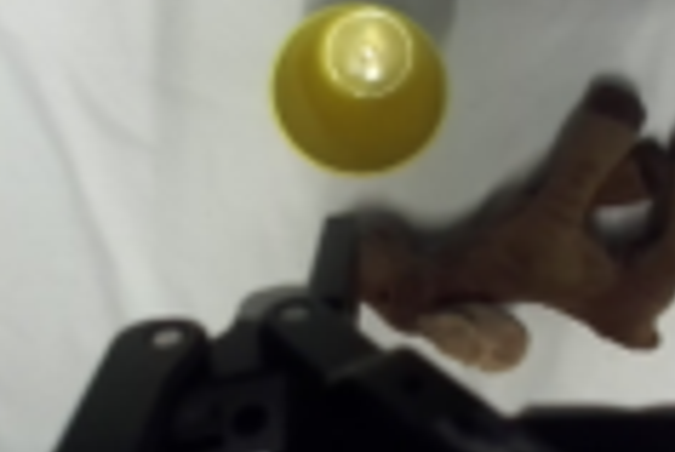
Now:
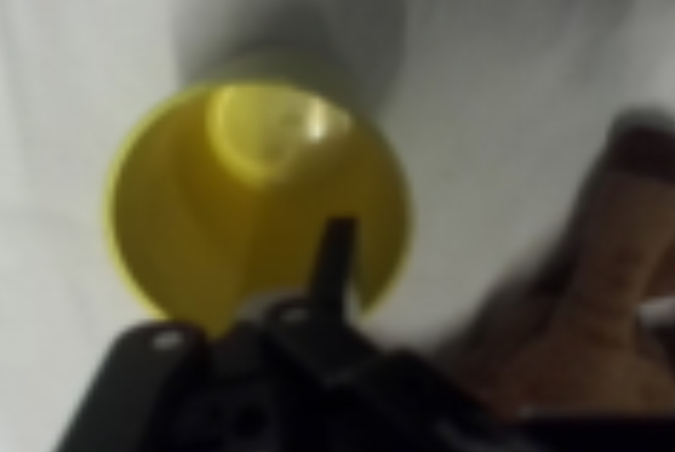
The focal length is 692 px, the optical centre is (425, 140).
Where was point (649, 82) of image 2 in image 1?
[618, 56]
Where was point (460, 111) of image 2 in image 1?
[486, 60]
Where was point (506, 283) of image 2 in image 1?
[504, 186]
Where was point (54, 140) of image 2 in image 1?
[218, 46]
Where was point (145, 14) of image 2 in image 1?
out of view
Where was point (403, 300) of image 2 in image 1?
[431, 189]
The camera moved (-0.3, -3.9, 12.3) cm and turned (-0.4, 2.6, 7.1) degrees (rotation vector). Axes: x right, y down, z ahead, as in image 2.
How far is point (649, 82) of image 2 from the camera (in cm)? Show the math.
Same point in image 1: (618, 56)
Lens distortion: small
Corrected for the turn = (618, 56) rotated by (0.4, -2.6, -7.1) degrees = (573, 31)
Shift in x = 573 - 649 = -76 px
Pixels from centre = 573 - 425 = 148 px
Depth = (focal length * move right - pixels from centre * move ahead) / shift = (692 * (-0.3) - 148 * 12.3) / (-76) = (-207.6 - 1820.4) / (-76) = -2028 / (-76) = 26.7 cm
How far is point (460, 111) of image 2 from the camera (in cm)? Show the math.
Same point in image 1: (486, 60)
Lens distortion: small
Corrected for the turn = (486, 60) rotated by (0.4, -2.6, -7.1) degrees = (444, 50)
Shift in y = 50 - 111 = -61 px
Pixels from centre = 50 - 140 = -90 px
Depth = (focal length * move down - pixels from centre * move ahead) / shift = (692 * (-3.9) - (-90) * 12.3) / (-61) = (-2698.8 - (-1107)) / (-61) = -1591.8 / (-61) = 26.1 cm
